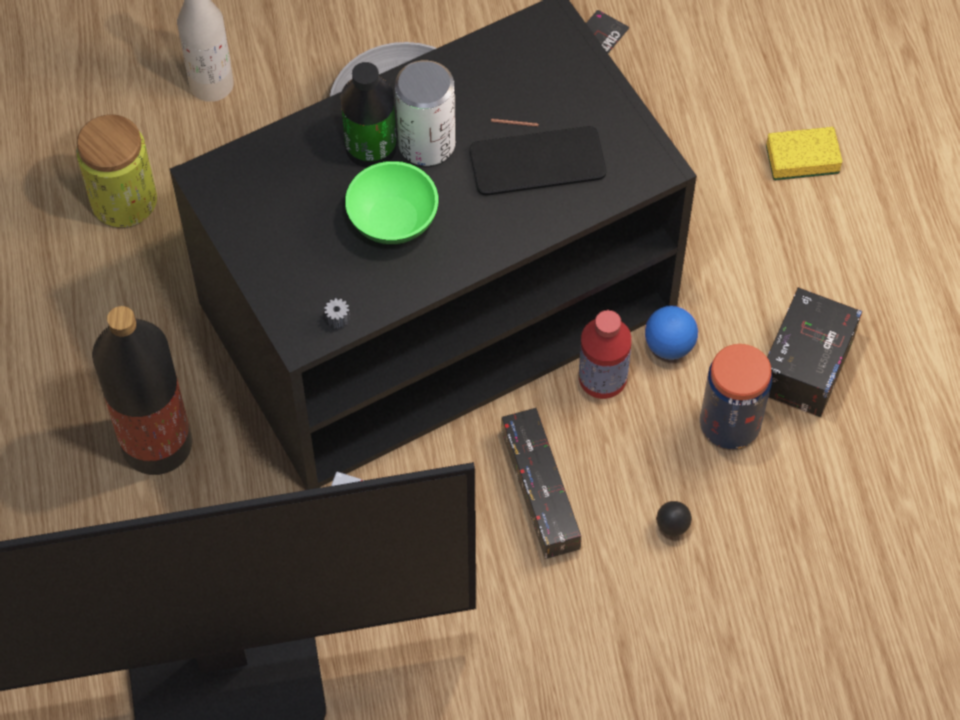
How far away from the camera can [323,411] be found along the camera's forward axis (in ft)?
8.52

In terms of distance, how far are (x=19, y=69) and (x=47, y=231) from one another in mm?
267

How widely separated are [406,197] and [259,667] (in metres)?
0.57

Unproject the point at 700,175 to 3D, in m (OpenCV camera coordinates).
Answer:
(0.291, -0.244, 2.947)

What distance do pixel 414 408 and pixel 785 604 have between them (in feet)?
1.68

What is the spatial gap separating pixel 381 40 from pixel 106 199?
46.2 cm

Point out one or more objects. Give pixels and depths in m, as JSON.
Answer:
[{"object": "jar", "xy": [735, 396], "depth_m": 2.633}, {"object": "ball", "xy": [674, 518], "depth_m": 2.663}]

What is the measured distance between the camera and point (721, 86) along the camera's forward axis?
3016 millimetres

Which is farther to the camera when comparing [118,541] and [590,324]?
[590,324]

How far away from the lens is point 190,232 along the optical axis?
2.65 metres

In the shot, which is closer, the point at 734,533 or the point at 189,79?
the point at 734,533

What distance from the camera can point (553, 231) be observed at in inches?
100.06

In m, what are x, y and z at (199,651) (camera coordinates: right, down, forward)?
(-0.317, 0.329, 2.519)

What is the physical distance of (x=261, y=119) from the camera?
2.99m

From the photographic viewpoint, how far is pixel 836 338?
274.8cm

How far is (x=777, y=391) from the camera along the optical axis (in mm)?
2763

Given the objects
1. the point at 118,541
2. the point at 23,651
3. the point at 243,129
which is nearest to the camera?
the point at 118,541

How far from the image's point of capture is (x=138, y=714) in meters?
2.58
